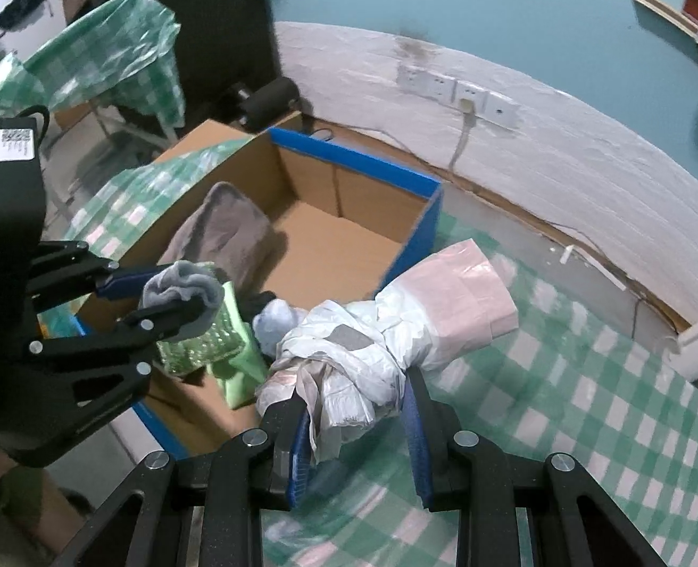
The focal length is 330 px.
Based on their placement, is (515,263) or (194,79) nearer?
(515,263)

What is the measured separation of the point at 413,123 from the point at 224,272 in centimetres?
78.5

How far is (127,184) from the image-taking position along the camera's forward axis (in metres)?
0.457

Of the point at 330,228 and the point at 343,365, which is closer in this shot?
the point at 343,365

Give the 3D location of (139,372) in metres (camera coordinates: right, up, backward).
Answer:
(-0.094, -0.038, -0.121)

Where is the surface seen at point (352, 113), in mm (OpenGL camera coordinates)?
(8, 567, -989)

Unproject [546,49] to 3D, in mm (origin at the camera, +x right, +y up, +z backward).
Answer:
(408, 501, -467)

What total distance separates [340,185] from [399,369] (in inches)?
11.33

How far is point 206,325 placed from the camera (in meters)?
0.203

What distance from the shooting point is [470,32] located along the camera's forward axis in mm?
549

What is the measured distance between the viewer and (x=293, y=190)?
0.425m

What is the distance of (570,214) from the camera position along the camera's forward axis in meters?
0.727

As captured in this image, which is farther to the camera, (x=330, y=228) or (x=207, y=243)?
(x=330, y=228)

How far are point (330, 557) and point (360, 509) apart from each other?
54mm

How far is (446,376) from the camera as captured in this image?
28.5cm

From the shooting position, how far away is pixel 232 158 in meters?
0.334

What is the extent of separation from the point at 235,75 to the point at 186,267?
1.029 metres

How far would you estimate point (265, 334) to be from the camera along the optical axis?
264mm

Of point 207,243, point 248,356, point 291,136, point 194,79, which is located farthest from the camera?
point 194,79

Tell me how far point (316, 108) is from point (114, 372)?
1.171 meters

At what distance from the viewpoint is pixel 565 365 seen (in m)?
0.288

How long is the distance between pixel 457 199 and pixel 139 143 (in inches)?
54.52

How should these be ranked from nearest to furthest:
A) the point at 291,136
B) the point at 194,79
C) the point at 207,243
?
1. the point at 207,243
2. the point at 291,136
3. the point at 194,79
